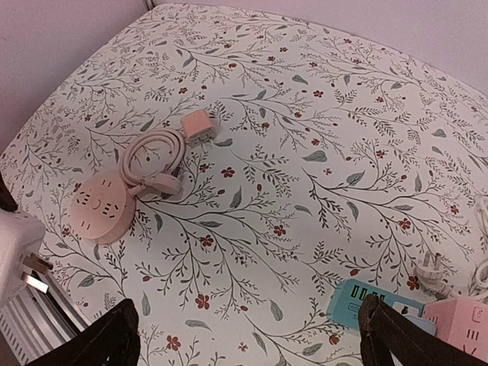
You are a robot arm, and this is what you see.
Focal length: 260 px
Query: Need to know the nearer one: the pink socket cube at 199,129 or the teal USB power strip at 349,293.
Result: The teal USB power strip is nearer.
Query: What would you say the width of the pink socket cube at 199,129 is? Report lengths in m.
Result: Maybe 0.039 m.
Query: dist the pink socket cube at 199,129 to the teal USB power strip at 349,293? Report lengths in m.
Result: About 0.281 m.
